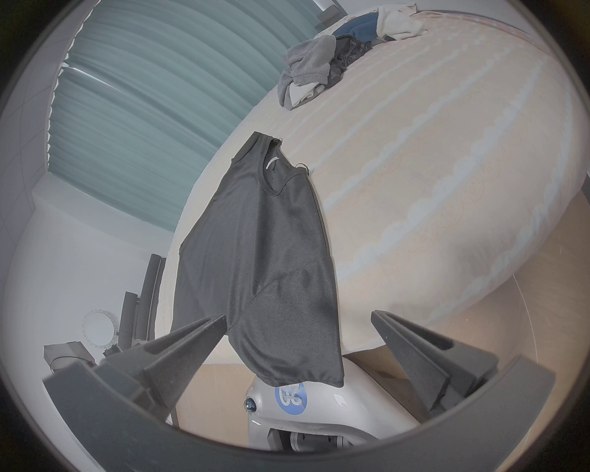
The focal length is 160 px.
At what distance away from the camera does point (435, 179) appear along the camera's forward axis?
103 mm

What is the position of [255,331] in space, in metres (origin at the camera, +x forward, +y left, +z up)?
(0.171, 0.047, -0.115)

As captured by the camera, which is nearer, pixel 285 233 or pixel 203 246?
pixel 285 233

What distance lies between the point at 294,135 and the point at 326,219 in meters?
0.231

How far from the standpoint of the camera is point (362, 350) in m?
0.122

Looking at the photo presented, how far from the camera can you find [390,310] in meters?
0.105

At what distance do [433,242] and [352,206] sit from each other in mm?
82

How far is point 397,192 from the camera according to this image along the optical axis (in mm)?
126

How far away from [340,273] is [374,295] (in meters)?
0.036

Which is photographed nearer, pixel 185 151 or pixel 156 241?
pixel 185 151

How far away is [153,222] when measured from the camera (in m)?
1.949

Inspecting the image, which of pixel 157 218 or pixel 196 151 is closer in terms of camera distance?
pixel 196 151

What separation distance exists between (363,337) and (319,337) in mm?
40

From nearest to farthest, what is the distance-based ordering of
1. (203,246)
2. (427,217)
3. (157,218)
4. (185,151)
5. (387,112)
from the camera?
(427,217) < (387,112) < (203,246) < (185,151) < (157,218)

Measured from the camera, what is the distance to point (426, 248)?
9.8 centimetres

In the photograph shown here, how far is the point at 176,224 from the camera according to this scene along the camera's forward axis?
7.027 feet

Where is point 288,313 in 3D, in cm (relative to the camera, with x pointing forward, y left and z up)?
(15.1, 0.7, -7.8)

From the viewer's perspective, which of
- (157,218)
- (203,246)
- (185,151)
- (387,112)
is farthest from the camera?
(157,218)

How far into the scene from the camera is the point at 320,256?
0.491 ft

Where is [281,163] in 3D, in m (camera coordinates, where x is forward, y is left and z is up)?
(0.263, 0.024, 0.128)

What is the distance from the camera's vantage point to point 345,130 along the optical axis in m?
0.202

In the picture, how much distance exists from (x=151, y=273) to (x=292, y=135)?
250.8 centimetres

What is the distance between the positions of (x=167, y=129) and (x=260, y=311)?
1948 millimetres
